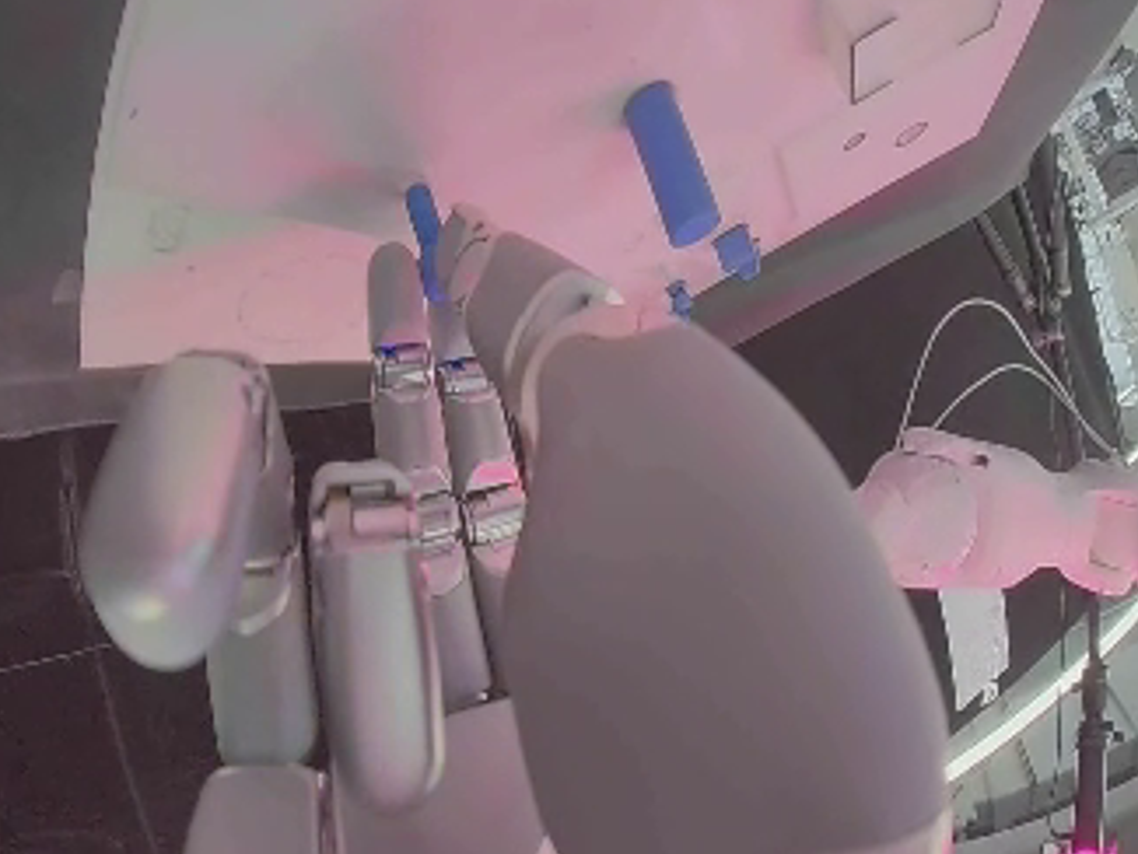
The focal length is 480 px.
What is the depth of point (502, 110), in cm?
13.0
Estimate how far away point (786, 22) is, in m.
0.128
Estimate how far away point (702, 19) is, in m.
0.120
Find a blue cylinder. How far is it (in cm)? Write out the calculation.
Position in the image: (677, 176)
Edges: (643, 89), (699, 240)
Size in pixels = √((699 - 643)² + (240 - 89)²) = 161 px
True size ≈ 4.3 cm
Depth = focal length × true size / size in pixels = 480 × 4.3 / 161 = 12.8 cm
